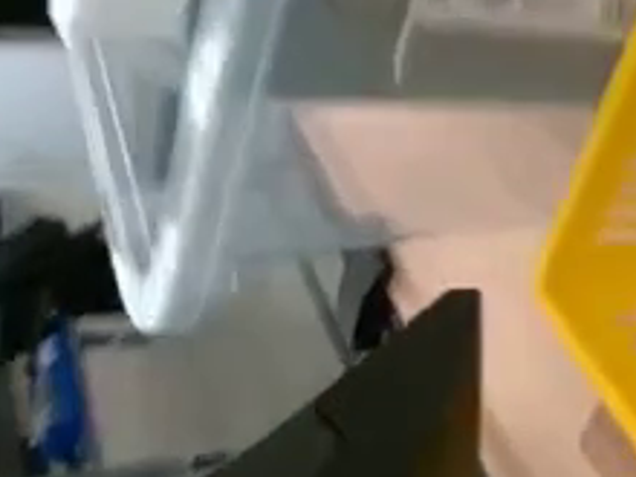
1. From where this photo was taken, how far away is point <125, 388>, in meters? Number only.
3.452
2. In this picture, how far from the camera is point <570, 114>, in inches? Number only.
8.6
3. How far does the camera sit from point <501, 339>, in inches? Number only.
13.9
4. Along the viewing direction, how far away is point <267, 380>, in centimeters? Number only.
292.7
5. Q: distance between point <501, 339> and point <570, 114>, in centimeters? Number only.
15.1
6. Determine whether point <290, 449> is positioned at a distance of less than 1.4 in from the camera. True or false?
false
